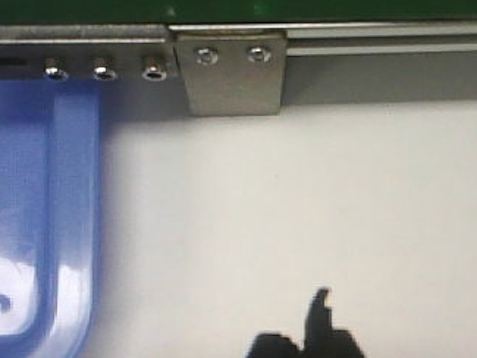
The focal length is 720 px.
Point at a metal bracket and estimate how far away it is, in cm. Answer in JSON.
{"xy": [231, 69], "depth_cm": 23.6}
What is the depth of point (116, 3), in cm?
21.1
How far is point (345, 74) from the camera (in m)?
0.288
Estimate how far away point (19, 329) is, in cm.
25.7
